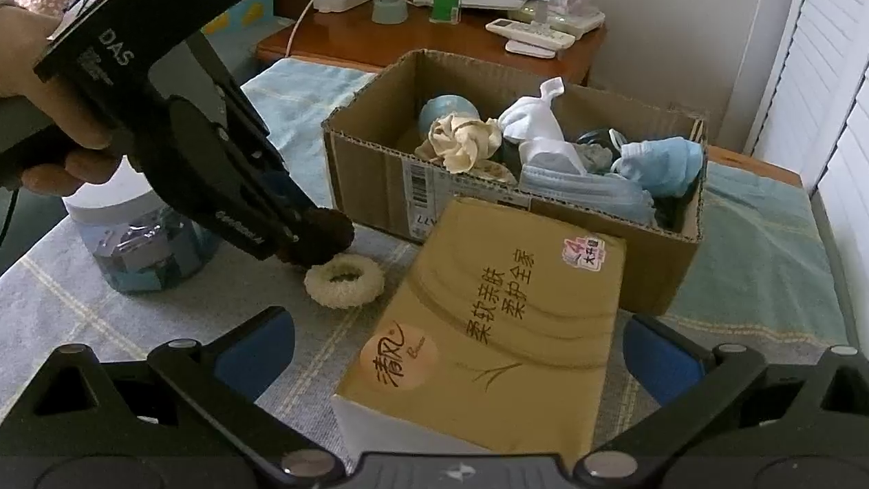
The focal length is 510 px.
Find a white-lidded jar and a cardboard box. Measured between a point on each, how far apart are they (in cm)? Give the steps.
White-lidded jar: at (143, 247), depth ~ 25.6 cm
Cardboard box: at (487, 350), depth ~ 18.9 cm
Difference across the image ~ 19.8 cm
Depth difference = 25.6 - 18.9 = 6.7 cm
Total distance = sqrt(difference across the image**2 + depth difference**2) = sqrt(19.8**2 + 6.7**2) = 20.9 cm
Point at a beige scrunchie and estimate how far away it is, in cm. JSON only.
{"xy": [457, 142], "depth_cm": 29.4}
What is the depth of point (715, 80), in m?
0.88
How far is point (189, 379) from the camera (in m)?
0.07
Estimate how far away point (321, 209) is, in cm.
28.4
